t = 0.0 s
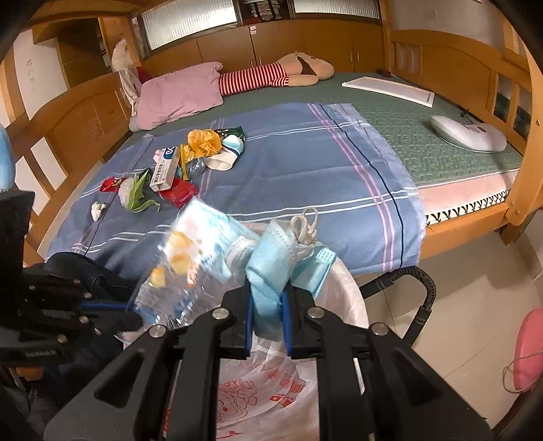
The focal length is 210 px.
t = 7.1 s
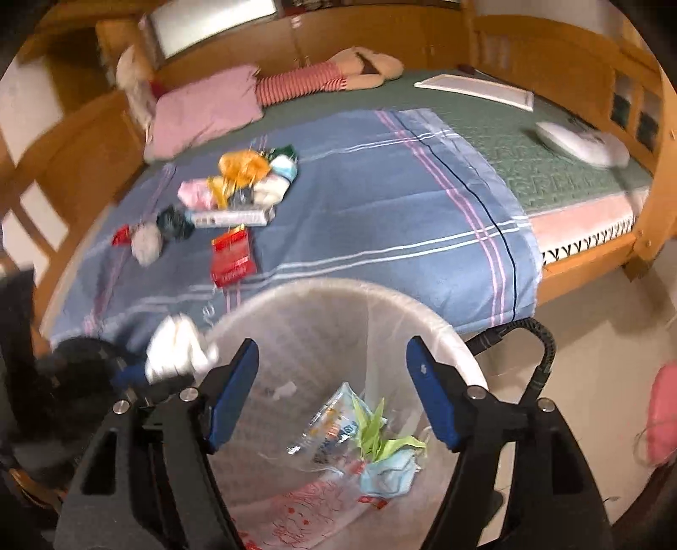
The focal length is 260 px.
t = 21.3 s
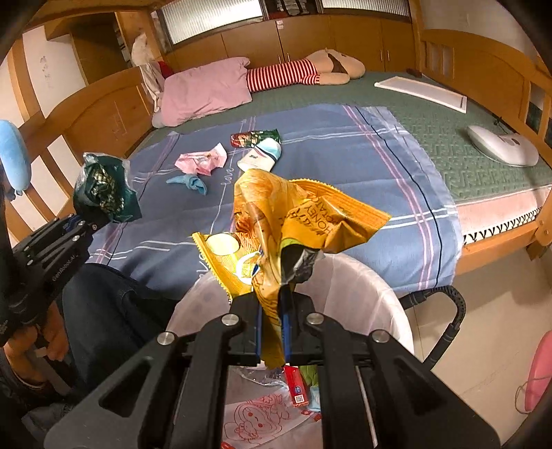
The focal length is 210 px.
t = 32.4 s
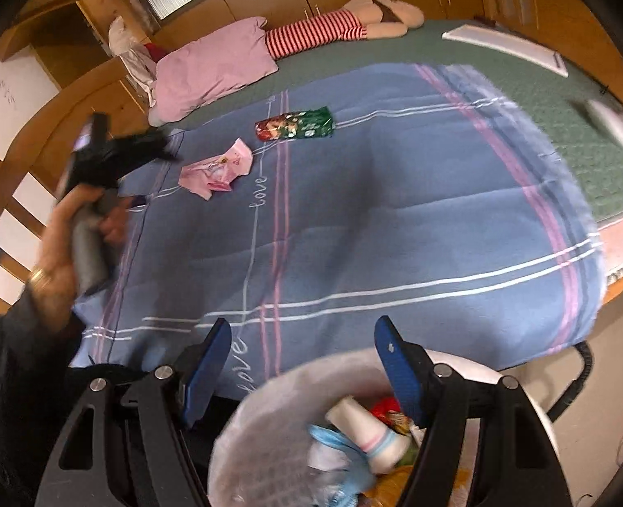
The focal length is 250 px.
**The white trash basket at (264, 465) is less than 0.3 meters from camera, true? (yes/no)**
yes

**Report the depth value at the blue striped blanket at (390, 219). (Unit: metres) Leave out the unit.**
0.259

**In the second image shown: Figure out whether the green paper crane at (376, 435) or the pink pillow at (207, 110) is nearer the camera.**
green paper crane

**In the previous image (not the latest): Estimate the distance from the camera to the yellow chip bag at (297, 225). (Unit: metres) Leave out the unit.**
0.102

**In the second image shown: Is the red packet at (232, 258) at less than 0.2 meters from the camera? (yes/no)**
no

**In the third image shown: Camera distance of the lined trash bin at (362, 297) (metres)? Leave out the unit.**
0.209

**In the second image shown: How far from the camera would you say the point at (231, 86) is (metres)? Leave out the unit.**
0.841

